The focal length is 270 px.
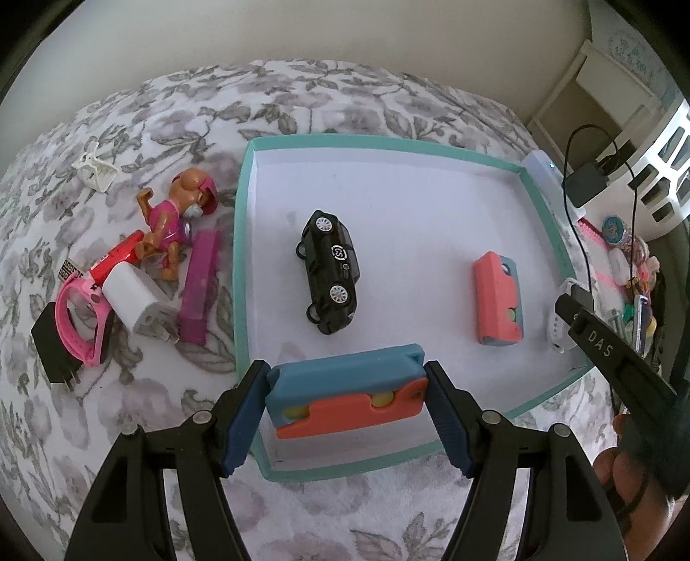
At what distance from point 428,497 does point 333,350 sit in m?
0.125

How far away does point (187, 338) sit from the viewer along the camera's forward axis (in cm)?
14.1

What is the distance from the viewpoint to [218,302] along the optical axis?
6.29 inches

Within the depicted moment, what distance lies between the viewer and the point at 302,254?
0.170 meters

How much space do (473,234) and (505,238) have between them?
0.041 meters

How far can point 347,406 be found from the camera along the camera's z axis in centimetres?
9.7

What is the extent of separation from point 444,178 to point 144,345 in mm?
288

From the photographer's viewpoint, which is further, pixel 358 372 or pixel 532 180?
pixel 532 180

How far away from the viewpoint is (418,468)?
0.143m

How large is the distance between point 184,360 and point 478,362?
0.200m

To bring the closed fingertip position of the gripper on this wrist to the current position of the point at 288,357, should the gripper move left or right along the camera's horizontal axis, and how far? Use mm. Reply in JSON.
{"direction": "left", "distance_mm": 33}

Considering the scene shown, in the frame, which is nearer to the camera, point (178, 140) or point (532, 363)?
point (532, 363)

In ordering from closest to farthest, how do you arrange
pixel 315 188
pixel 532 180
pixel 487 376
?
pixel 487 376 < pixel 315 188 < pixel 532 180

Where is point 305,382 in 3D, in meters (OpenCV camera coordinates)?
(-0.015, 0.032, 0.095)

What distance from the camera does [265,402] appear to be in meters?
0.101

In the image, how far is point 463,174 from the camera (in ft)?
0.760

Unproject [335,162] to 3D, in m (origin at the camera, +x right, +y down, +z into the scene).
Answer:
(-0.007, -0.115, 0.207)

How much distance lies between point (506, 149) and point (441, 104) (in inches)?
4.48

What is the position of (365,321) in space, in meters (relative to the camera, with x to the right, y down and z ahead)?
(0.014, 0.016, 0.167)

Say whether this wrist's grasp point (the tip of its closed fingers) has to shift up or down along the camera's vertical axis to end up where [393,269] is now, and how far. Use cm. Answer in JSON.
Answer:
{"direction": "up", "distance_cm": 5.4}

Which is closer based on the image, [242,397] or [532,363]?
[242,397]

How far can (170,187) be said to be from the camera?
0.477 feet

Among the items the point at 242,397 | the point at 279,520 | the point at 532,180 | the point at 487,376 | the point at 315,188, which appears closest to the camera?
the point at 242,397

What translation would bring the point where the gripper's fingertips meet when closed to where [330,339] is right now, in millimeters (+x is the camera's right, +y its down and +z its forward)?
(-8, -9, 30)

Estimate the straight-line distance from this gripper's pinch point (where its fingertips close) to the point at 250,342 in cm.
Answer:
5.8

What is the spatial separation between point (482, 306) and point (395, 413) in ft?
0.369

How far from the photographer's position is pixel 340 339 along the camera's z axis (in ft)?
0.530
